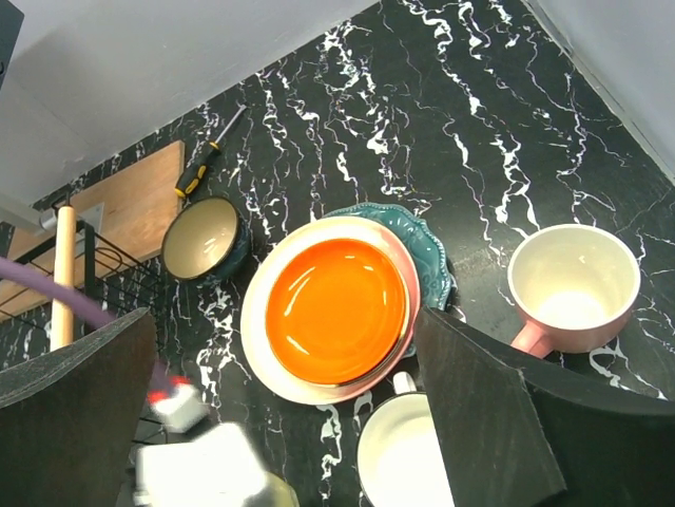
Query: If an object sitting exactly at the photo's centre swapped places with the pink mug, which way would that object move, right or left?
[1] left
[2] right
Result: 2
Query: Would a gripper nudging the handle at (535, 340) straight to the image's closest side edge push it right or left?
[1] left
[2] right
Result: 2
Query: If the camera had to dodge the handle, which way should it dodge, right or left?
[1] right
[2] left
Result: 2
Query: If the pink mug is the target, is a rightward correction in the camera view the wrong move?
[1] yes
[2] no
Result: 2
